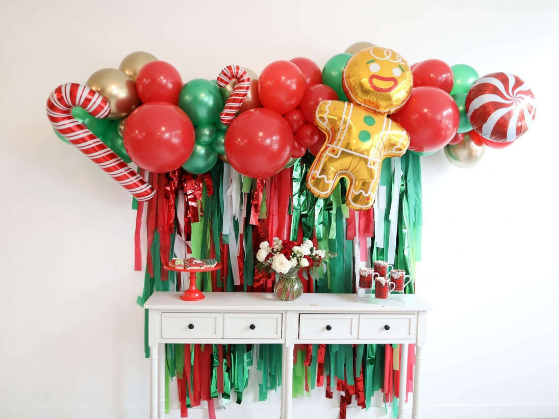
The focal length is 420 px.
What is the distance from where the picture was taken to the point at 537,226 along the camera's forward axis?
8.50 ft

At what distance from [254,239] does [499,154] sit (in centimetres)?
157

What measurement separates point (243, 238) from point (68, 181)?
1.03 meters

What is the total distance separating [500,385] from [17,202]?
10.1 ft

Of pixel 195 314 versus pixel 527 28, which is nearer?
pixel 195 314

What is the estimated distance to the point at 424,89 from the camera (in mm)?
1948

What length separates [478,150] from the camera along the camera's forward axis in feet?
7.30

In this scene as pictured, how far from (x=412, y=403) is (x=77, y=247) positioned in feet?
6.99

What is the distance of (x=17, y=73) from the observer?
2288 millimetres

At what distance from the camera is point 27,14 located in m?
2.27

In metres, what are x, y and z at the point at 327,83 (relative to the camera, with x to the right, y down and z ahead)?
(0.24, -0.63, 2.08)

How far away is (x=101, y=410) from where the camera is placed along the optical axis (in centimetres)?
241

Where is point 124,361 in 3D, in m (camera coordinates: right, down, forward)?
(-0.90, 0.88, 2.42)

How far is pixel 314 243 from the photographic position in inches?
94.3

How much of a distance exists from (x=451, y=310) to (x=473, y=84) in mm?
1345

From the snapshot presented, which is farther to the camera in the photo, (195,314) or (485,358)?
(485,358)

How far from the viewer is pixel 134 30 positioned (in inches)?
91.1

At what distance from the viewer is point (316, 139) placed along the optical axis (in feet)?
6.65

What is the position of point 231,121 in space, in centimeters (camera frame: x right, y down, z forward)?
(-22, -40, 192)

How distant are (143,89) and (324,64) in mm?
1057
